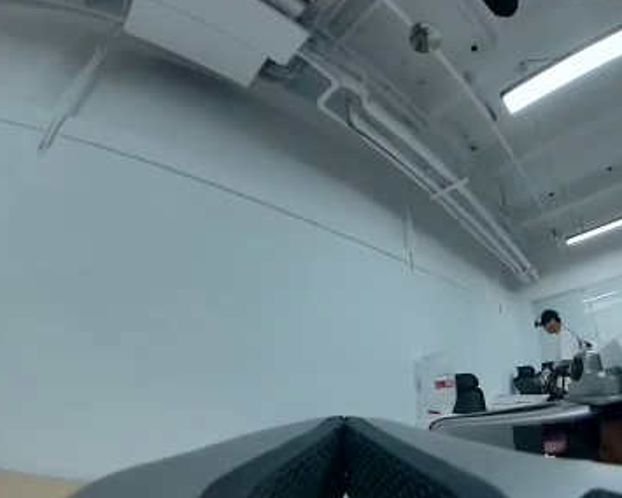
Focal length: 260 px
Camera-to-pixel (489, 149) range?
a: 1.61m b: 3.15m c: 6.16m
b: 3.15m
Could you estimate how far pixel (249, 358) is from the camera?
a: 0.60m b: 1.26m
b: 1.26m
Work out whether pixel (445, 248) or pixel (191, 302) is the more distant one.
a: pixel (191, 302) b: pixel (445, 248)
b: pixel (445, 248)
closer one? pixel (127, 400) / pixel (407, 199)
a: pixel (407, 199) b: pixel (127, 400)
b: pixel (127, 400)
